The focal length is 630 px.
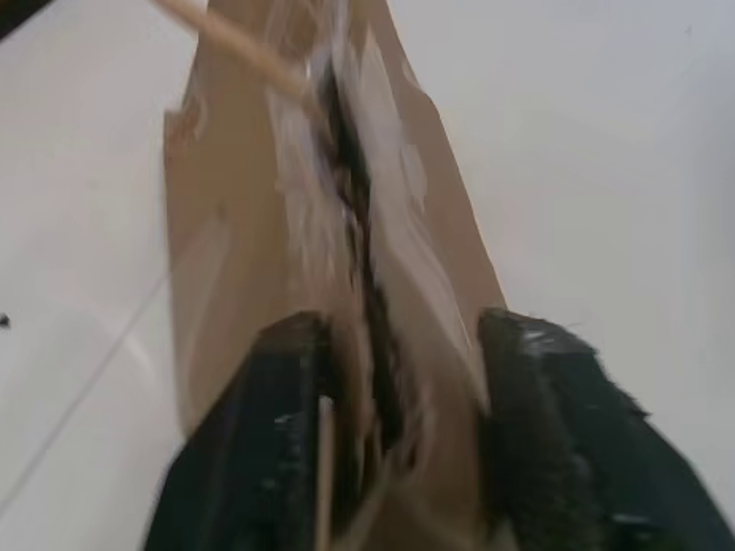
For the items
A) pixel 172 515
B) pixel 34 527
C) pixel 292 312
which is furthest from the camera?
pixel 34 527

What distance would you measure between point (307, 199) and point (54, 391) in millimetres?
136

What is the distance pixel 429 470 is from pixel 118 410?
141mm

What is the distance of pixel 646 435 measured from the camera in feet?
0.220

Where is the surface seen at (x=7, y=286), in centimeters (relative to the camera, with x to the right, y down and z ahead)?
(-12.9, 0.4, 21.7)

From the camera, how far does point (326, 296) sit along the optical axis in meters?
0.091

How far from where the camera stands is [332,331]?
0.084 m

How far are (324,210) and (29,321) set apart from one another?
0.157 metres

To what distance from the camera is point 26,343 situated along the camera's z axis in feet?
0.667

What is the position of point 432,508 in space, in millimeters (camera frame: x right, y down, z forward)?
(8, 30, 79)

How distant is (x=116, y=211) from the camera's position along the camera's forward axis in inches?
9.57

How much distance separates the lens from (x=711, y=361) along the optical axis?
209 millimetres

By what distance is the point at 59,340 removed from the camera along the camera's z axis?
0.204 metres

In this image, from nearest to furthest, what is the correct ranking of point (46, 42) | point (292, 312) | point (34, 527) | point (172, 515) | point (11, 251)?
point (172, 515) → point (292, 312) → point (34, 527) → point (11, 251) → point (46, 42)

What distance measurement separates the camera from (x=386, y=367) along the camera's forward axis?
0.082 meters

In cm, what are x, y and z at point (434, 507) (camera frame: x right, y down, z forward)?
(0.8, 2.9, 7.9)

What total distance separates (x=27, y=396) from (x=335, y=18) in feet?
0.507

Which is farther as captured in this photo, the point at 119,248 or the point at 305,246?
the point at 119,248

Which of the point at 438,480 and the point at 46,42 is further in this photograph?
the point at 46,42

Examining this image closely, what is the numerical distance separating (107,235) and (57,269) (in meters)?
0.022

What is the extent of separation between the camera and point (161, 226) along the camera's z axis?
0.784 feet

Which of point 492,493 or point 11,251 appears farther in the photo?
point 11,251

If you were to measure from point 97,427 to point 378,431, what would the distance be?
13.6 cm
